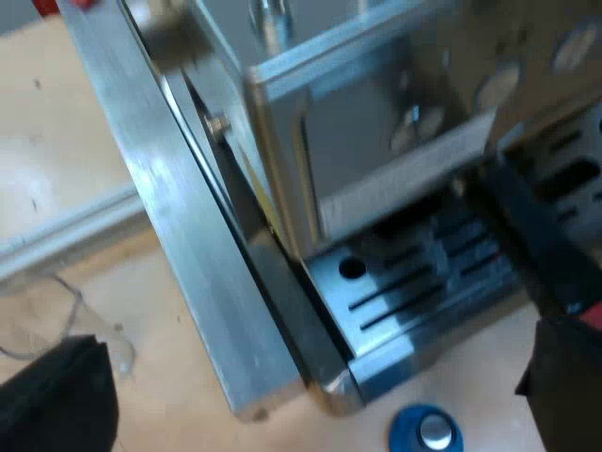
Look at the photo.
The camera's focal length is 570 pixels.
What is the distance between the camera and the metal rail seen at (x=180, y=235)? It's 42.9 cm away.
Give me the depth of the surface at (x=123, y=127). The depth is 47.8 cm.
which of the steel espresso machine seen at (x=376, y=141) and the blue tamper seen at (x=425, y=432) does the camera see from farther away the blue tamper
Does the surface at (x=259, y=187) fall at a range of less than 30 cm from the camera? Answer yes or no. yes
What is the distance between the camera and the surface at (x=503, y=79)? Roughly 18.4 cm from the viewpoint.
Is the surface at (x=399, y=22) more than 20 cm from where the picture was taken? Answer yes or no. no
